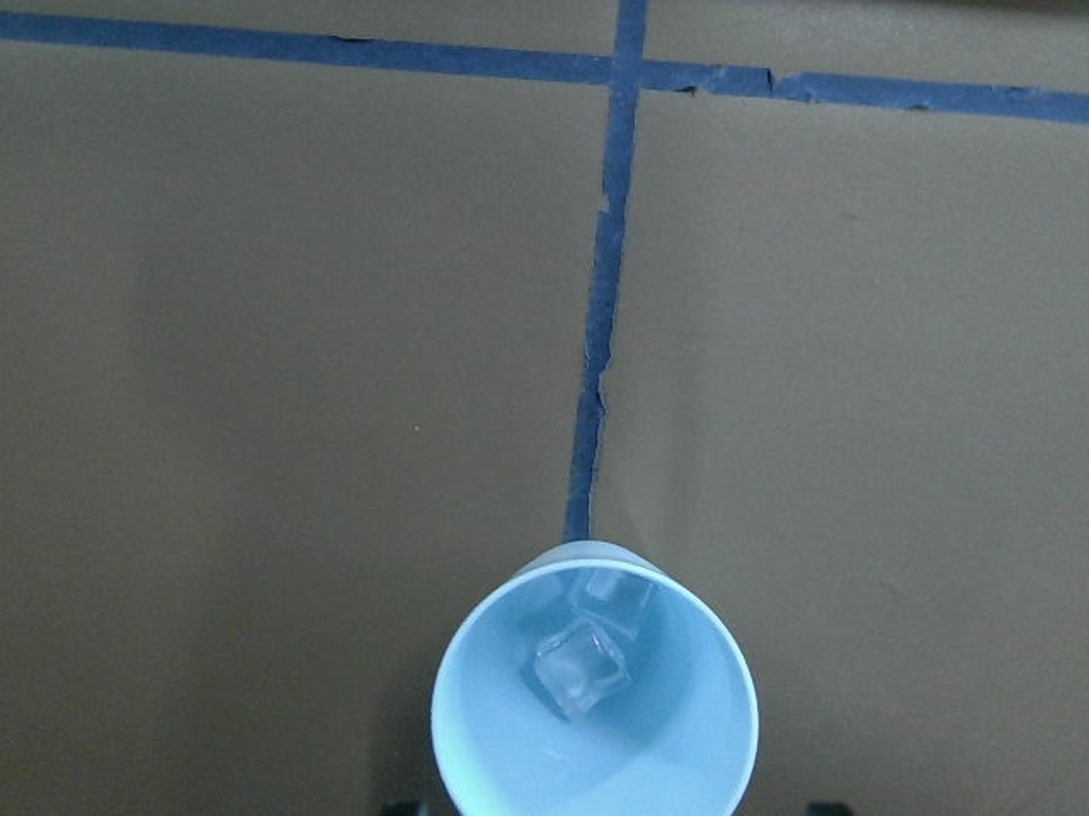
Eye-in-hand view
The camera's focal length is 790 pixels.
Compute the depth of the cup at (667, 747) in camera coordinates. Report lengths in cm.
22.4 centimeters
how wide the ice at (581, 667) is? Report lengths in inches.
1.0 inches
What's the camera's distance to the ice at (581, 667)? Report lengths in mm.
257 millimeters
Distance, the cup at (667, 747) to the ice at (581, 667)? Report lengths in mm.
42 millimeters
